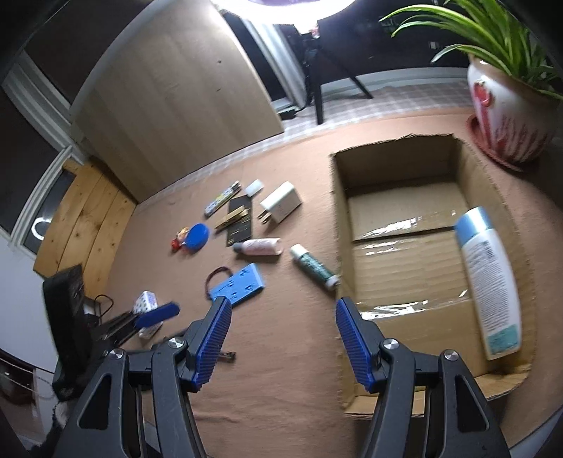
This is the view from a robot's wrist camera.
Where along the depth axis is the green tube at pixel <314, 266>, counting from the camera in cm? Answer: 23.5
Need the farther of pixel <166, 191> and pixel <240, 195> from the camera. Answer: pixel <166, 191>
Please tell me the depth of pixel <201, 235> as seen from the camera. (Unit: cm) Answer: 35.6
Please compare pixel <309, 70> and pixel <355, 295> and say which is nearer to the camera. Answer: pixel <355, 295>
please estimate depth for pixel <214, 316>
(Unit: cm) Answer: 9.7
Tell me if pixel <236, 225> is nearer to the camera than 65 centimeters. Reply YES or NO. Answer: YES
